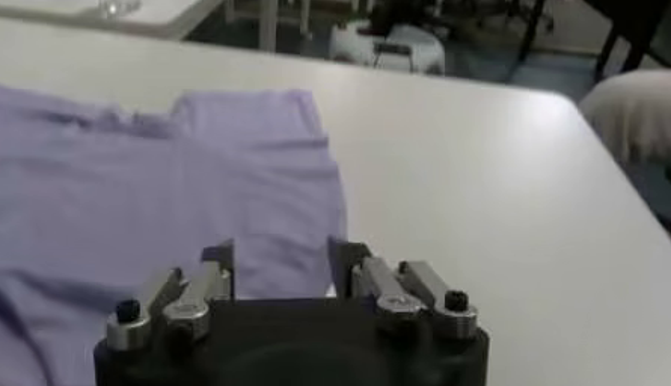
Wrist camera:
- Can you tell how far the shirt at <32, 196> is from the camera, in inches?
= 15.5
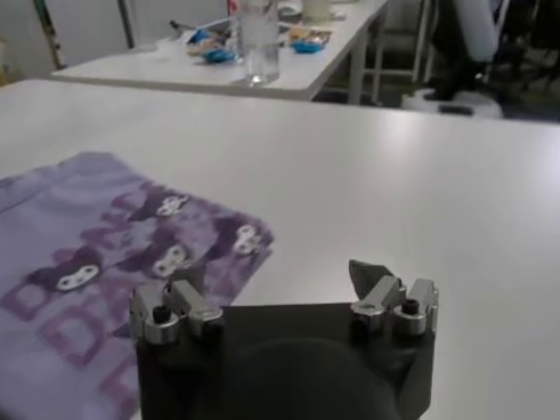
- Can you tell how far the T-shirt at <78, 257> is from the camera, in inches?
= 12.3
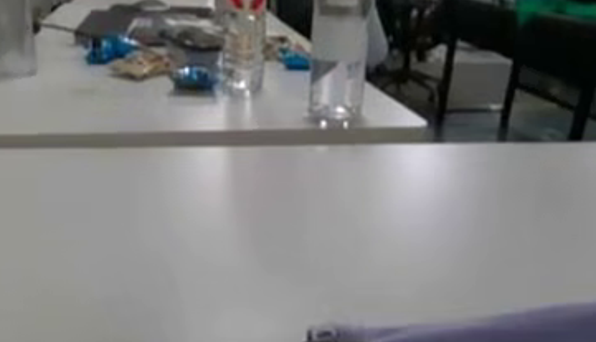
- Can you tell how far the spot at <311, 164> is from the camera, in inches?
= 21.2
